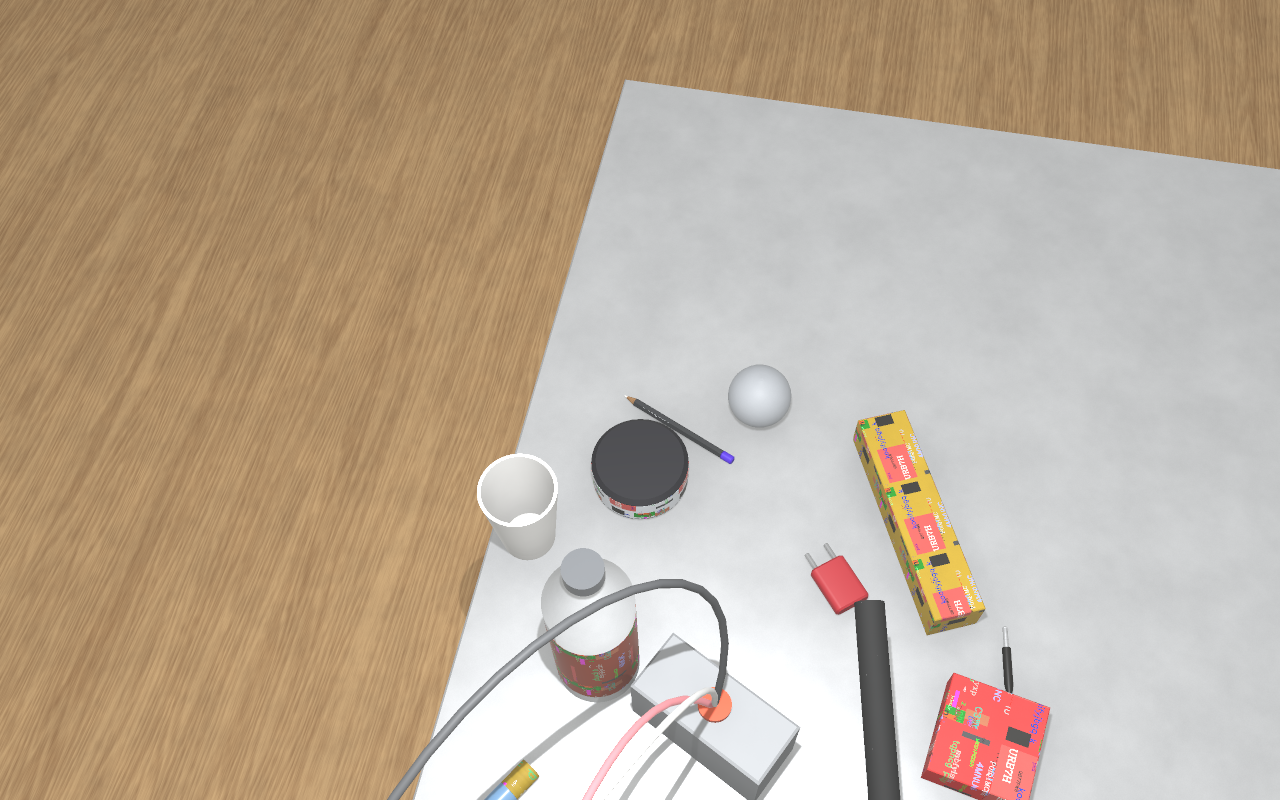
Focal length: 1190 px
- What is the Euclidean distance between the plug near x=1007, y=662 and the pencil near x=682, y=430?
- approximately 33.8 centimetres
- Estimate the real-world distance between the ball near x=759, y=396 and the point at x=711, y=528.
- approximately 12.3 centimetres
- Taking the can near x=640, y=468 as the closer one, how much farther is the point at x=1153, y=5?
- approximately 136.3 centimetres
- camera to the point at x=878, y=424 distance pls
- approximately 104.1 centimetres
- From this vantage point, how far off is the ball near x=759, y=396?
- approximately 103.9 centimetres
- Estimate the real-world distance between the point at x=310, y=116 and the can near x=640, y=468.
- approximately 153.8 centimetres
